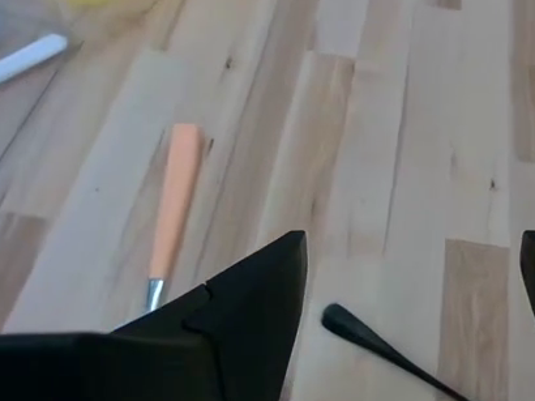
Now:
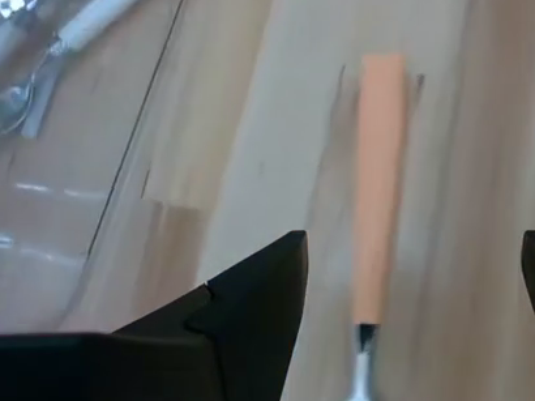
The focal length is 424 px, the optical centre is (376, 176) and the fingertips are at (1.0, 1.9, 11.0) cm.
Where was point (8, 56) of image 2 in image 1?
out of view
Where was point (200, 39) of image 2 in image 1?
[61, 108]
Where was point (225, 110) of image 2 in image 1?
[74, 154]
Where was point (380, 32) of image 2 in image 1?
[190, 112]
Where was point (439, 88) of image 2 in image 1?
[222, 147]
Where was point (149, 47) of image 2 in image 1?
[19, 108]
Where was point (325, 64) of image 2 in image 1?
[151, 128]
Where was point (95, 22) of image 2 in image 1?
out of view
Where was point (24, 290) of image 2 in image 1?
out of view
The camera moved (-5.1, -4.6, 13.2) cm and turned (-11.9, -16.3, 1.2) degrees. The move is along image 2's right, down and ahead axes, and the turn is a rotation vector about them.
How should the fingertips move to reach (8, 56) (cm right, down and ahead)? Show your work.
Match in image 1: out of view, so can't triangulate
Depth by eye ≈ 21.2 cm
Right of the camera ≈ -18.6 cm
Down from the camera ≈ -6.1 cm
From the fingertips = (right, down, depth) − fingertips = (-18.6, -6.1, 21.2) − (1.0, 1.9, 11.0) = (-19.6, -8.0, 10.2) cm
Would the fingertips close on that exact spot? no
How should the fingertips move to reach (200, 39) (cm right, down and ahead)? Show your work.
Match in image 1: (61, 108)
Lens distortion: small
Corrected for the turn = (61, 108) rotated by (11.9, 16.3, -1.2) degrees = (207, 35)
Shift in x = 207 − 200 = 7 px, too small to triangulate
Depth by eye ≈ 21.0 cm
Right of the camera = (x − centre x) × depth / focal length = (200 − 376) × 21.0 / 424 = -8.7 cm
Down from the camera = (y − centre y) × depth / focal length = (39 − 176) × 21.0 / 424 = -6.8 cm
From the fingertips = (right, down, depth) − fingertips = (-8.7, -6.8, 21.0) − (1.0, 1.9, 11.0) = (-9.7, -8.7, 10.0) cm
Would the fingertips close on that exact spot? no
